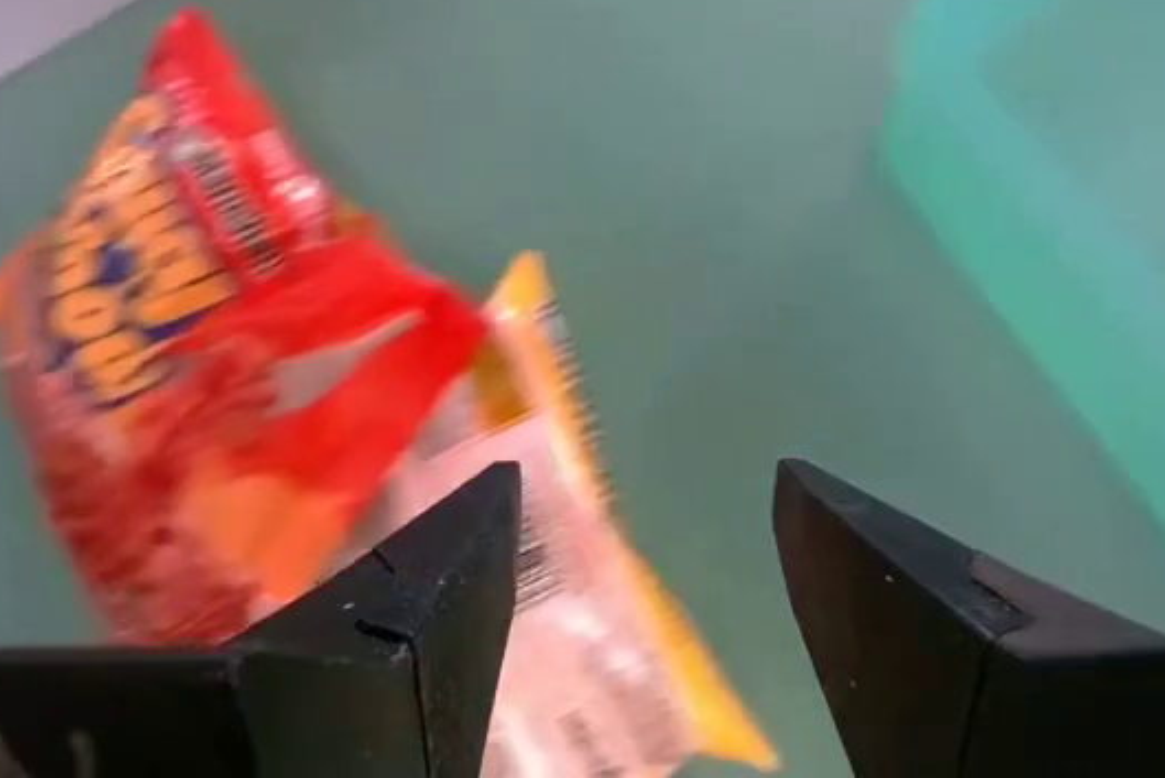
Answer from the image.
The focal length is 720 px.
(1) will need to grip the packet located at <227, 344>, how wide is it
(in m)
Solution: 0.097 m.
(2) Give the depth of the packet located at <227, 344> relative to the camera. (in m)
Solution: 0.156 m.
